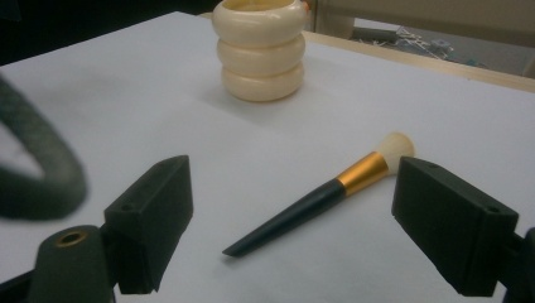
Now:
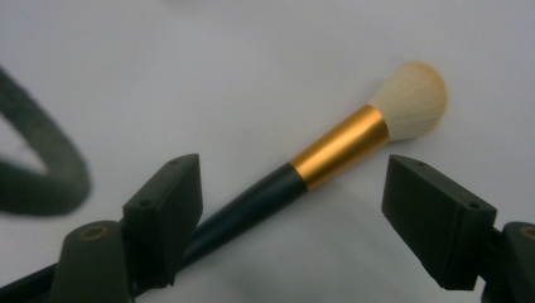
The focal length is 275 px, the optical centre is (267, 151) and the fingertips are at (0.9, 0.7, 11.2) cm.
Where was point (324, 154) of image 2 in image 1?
[354, 174]
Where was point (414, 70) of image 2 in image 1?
[396, 135]
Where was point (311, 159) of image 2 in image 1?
[347, 176]
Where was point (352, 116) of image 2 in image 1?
[366, 157]
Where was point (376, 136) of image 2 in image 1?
[382, 167]
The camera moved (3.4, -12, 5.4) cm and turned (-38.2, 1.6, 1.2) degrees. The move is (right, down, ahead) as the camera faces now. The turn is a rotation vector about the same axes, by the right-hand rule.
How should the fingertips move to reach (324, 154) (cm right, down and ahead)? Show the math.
In image 1: (354, 174)
Lens distortion: small
Without the rotation = (354, 174) rotated by (38.2, -1.6, -1.2) degrees = (360, -32)
Disparity in y = -32 - 154 = -186 px
Pixels from centre = -32 - 151 = -183 px
Depth = (focal length * move down - pixels from centre * move ahead) / disparity = (275 * (-12) - (-183) * 5.4) / (-186) = (-3300 - (-988.2)) / (-186) = -2311.8 / (-186) = 12.4 cm
Right of the camera = (x - centre x) * depth / focal length = (324 - 267) * 12.4 / 275 = 2.6 cm
Down from the camera = (y - centre y) * depth / focal length = (154 - 151) * 12.4 / 275 = 0.1 cm
Offset = (right, down, depth) - fingertips = (2.6, 0.1, 12.4) - (0.9, 0.7, 11.2) = (1.7, -0.6, 1.2) cm
Between the fingers? maybe
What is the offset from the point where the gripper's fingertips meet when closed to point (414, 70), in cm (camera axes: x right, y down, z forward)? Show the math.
In image 1: (396, 135)
Lens distortion: small
Without the rotation = (396, 135) rotated by (38.2, -1.6, -1.2) degrees = (425, -94)
Disparity in y = -94 - 70 = -164 px
Pixels from centre = -94 - 151 = -245 px
Depth = (focal length * move down - pixels from centre * move ahead) / disparity = (275 * (-12) - (-245) * 5.4) / (-164) = (-3300 - (-1323)) / (-164) = -1977 / (-164) = 12.1 cm
Right of the camera = (x - centre x) * depth / focal length = (414 - 267) * 12.1 / 275 = 6.5 cm
Down from the camera = (y - centre y) * depth / focal length = (70 - 151) * 12.1 / 275 = -3.6 cm
Offset = (right, down, depth) - fingertips = (6.5, -3.6, 12.1) - (0.9, 0.7, 11.2) = (5.6, -4.3, 0.9) cm
Between the fingers? no
